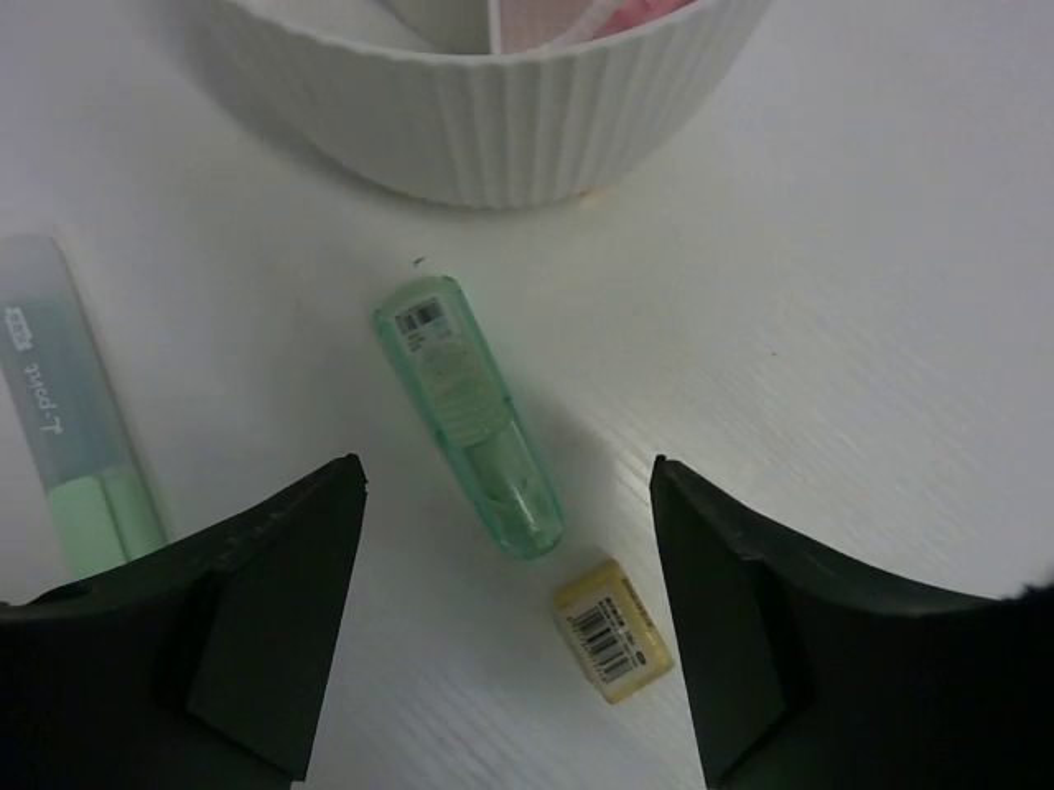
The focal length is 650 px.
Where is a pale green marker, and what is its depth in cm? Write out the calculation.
Pixel: (74, 445)
Edges: (20, 417), (111, 387)
Size in the image = √((111 − 20)² + (417 − 387)²) = 96 px
Actual size ≈ 2.7 cm
Depth = focal length × actual size / size in the image = 650 × 2.7 / 96 = 18.3 cm
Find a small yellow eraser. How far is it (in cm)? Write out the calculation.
Pixel: (613, 629)
Edges: (578, 576), (641, 688)
Size in the image = √((641 − 578)² + (688 − 576)²) = 129 px
Actual size ≈ 3.6 cm
Depth = focal length × actual size / size in the image = 650 × 3.6 / 129 = 18.1 cm
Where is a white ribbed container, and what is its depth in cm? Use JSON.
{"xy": [494, 117], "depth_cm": 12.5}
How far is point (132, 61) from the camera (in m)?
0.198
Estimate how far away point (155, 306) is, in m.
0.192
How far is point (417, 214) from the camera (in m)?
0.198
